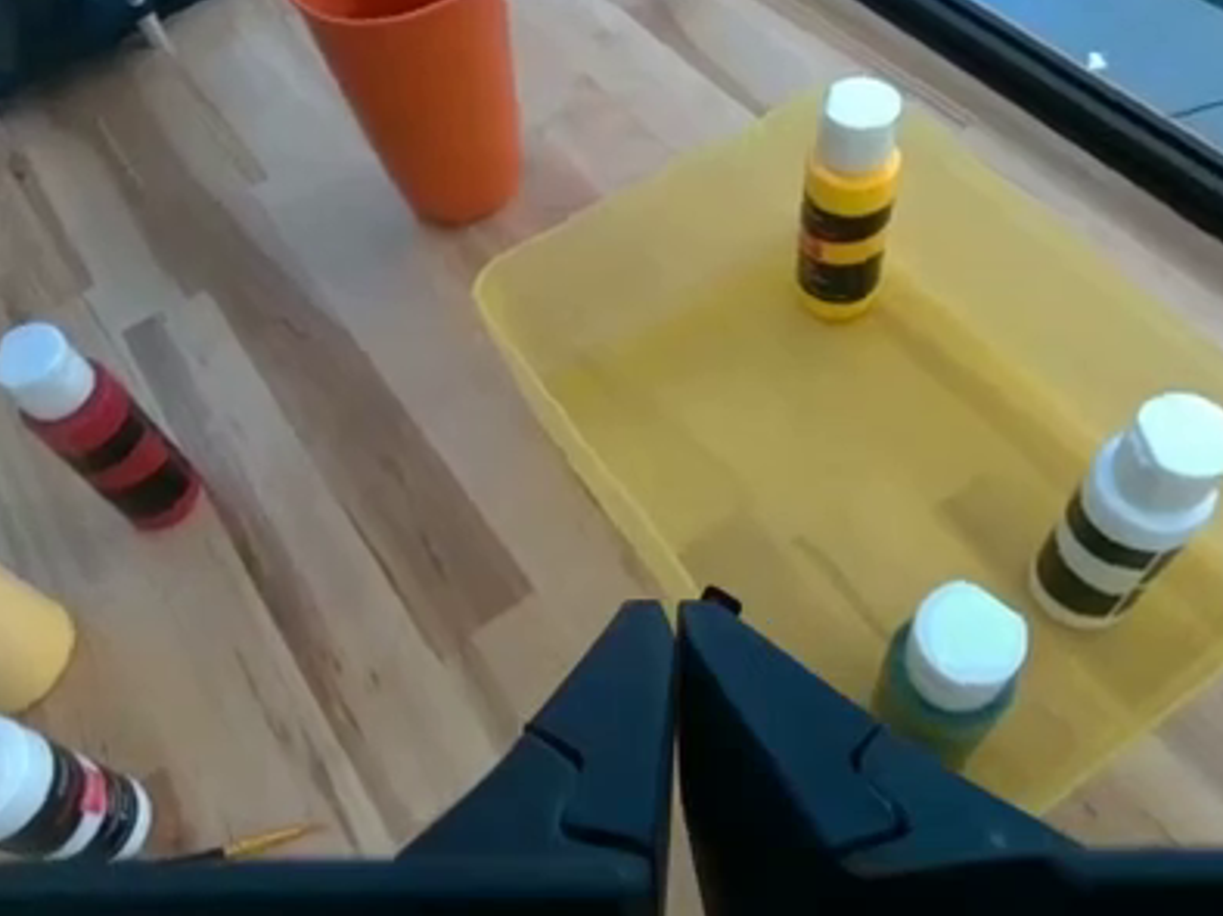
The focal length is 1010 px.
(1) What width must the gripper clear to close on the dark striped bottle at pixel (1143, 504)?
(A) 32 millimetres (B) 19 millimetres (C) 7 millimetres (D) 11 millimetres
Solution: A
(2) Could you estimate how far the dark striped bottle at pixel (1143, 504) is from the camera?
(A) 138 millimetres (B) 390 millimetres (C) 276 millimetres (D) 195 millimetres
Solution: C
